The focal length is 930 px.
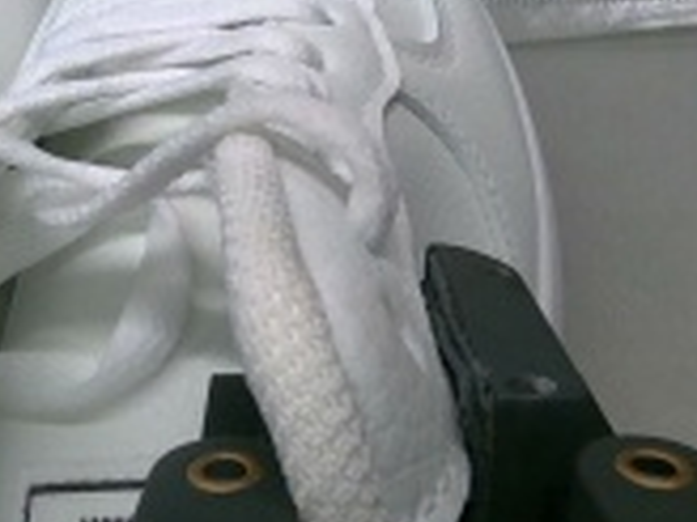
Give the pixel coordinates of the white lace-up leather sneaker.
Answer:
[261,167]

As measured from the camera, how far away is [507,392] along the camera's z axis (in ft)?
0.26

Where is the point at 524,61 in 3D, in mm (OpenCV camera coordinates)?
(45, -51, 241)

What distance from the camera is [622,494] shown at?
2.74 inches

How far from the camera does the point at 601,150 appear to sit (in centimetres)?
22.2

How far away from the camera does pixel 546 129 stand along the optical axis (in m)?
0.23

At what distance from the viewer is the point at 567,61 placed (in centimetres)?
23.7

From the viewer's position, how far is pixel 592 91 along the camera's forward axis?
0.23m

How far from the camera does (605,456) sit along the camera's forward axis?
7.5cm

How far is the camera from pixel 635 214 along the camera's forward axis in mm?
211
